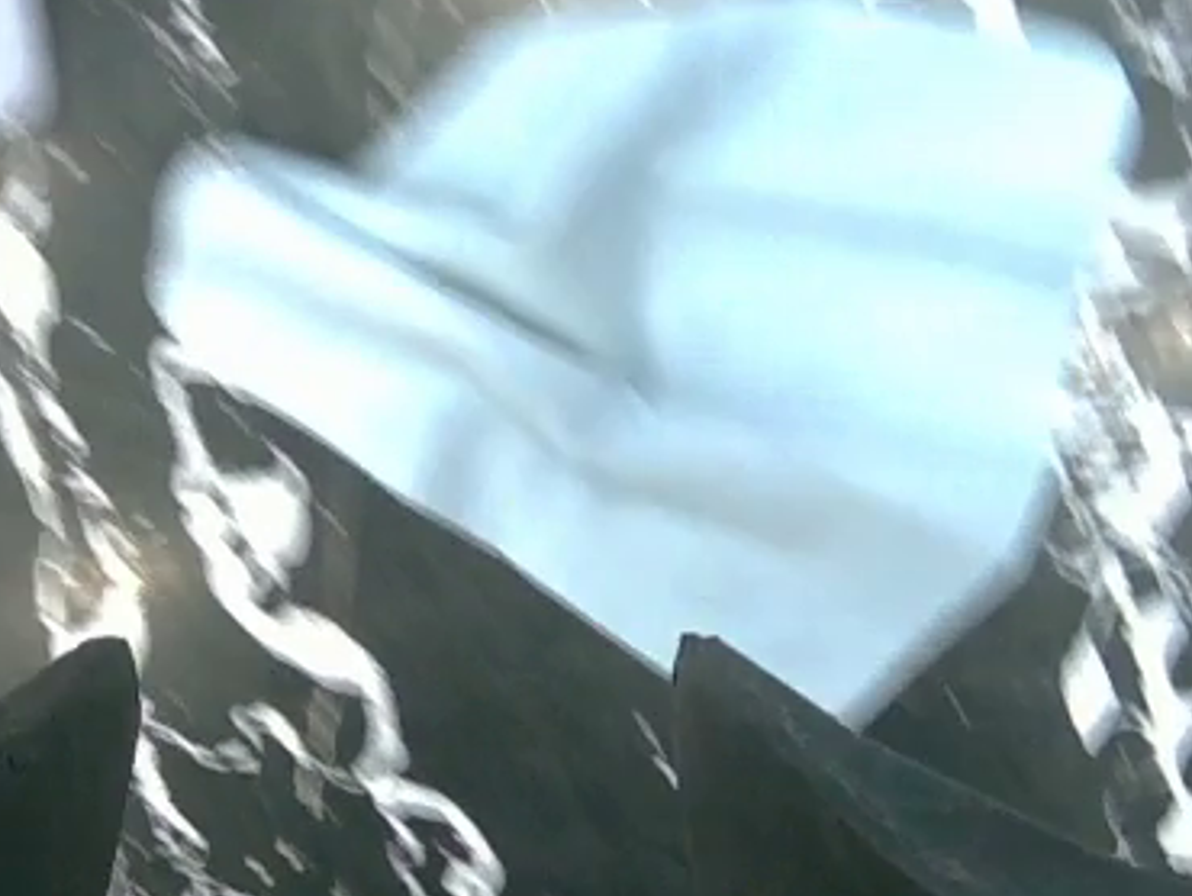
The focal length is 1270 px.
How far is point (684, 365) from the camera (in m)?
0.194
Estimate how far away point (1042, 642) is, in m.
0.197
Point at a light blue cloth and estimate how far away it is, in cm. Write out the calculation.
Pixel: (687, 301)
Opposite edges: (161, 190), (1058, 398)
Size in pixels = √((1058 − 161)² + (398 − 190)²) = 921 px
Real size ≈ 14.3 cm
Depth = focal length × real size ÷ size in pixels = 1270 × 14.3 ÷ 921 = 19.7 cm
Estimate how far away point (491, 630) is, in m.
0.221
